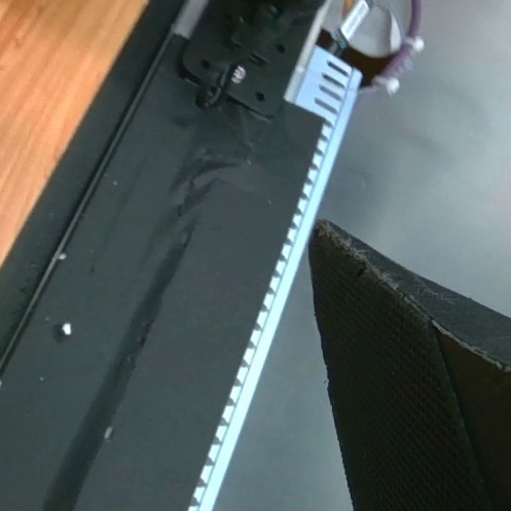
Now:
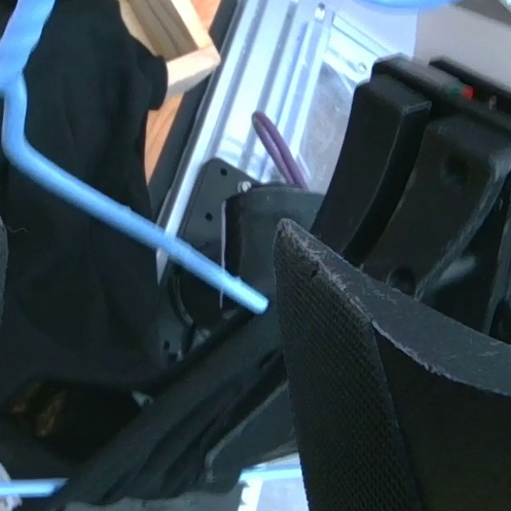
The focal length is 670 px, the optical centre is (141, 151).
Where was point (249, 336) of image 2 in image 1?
moved
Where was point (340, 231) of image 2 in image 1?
moved
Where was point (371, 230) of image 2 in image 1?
moved
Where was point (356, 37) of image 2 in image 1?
out of view
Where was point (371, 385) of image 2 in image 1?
on the gripper
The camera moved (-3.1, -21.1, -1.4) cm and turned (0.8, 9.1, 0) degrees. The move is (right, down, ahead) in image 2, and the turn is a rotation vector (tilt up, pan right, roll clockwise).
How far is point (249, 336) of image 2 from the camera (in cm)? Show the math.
In image 1: it moved, so can't triangulate
Depth by eye: about 19.5 cm
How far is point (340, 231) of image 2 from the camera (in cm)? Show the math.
In image 1: it moved, so can't triangulate
Depth by eye: about 19.5 cm
